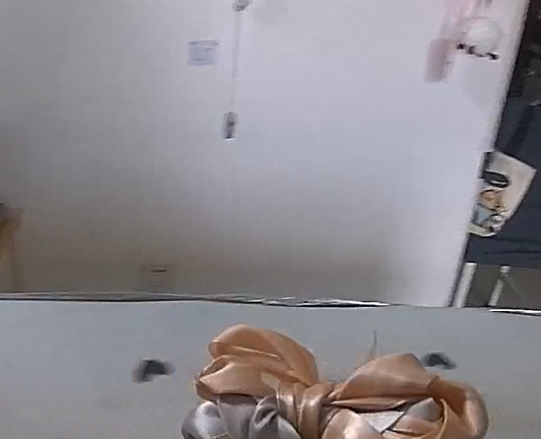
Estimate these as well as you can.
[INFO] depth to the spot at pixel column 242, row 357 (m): 0.18
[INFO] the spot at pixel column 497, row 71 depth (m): 1.32
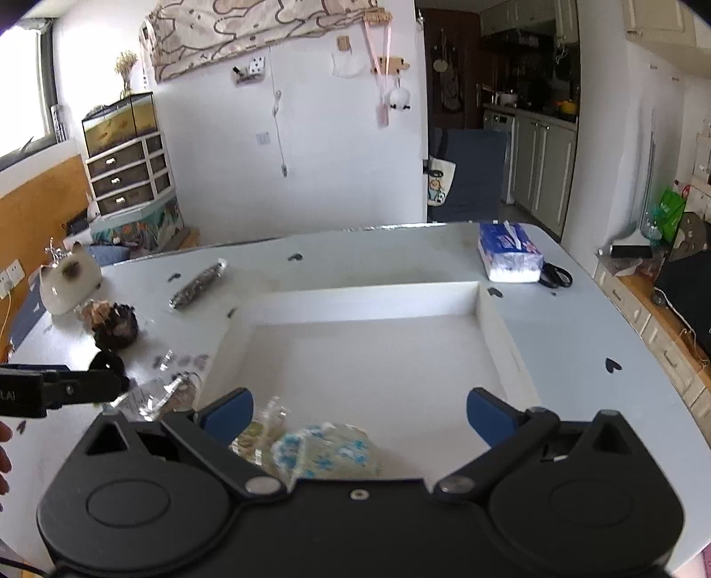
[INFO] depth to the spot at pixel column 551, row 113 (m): 1.79
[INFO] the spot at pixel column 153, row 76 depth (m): 0.96
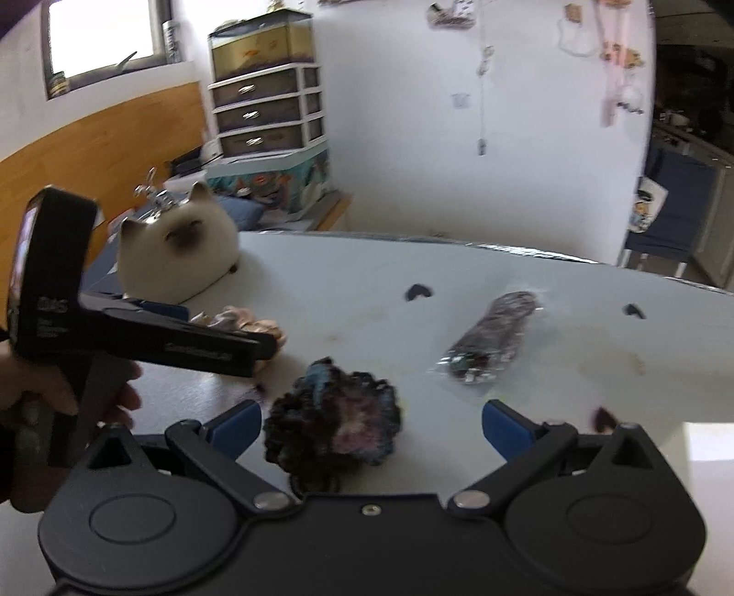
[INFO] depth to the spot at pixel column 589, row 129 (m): 0.84
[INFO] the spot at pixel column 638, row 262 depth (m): 1.42
